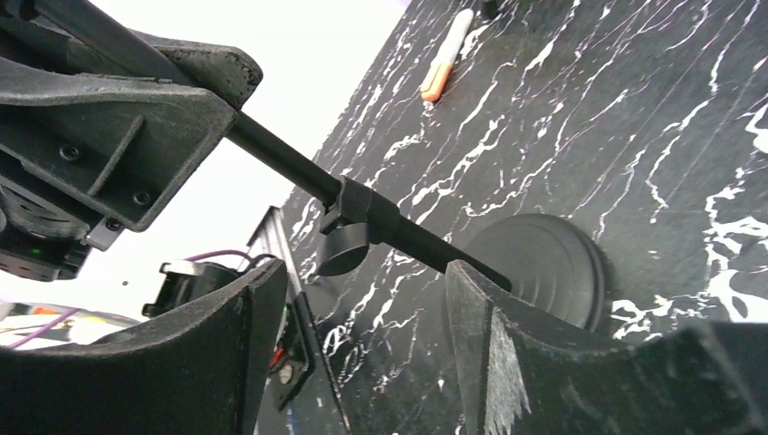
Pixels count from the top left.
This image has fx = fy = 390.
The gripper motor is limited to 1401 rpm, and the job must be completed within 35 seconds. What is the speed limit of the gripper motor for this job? 1401 rpm
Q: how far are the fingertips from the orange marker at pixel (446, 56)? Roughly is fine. about 36 cm
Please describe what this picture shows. A camera near a gripper looks down on a dark marbled surface with white veins, where a round black object, a black rod with a clamp-like fitting, and a white and orange stick-shaped item can be seen.
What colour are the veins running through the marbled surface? White
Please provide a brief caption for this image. Gripper above a dark marbled surface
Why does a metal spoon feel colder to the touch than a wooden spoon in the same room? Metal conducts heat away from the hand more quickly than wood does.
